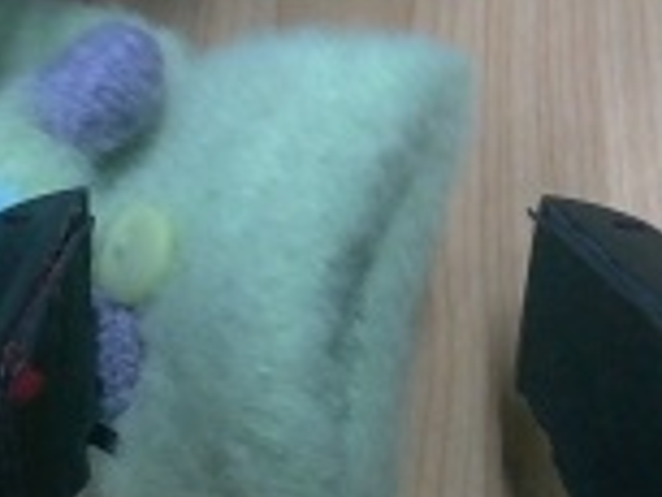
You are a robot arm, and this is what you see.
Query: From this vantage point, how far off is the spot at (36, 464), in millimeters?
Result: 75 mm
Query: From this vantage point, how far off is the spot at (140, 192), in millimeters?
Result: 114 mm
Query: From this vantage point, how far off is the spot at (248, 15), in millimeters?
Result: 163 mm
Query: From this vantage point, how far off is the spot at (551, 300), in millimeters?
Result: 94 mm
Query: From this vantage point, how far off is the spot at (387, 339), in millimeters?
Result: 113 mm
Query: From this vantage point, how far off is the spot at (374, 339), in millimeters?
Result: 111 mm
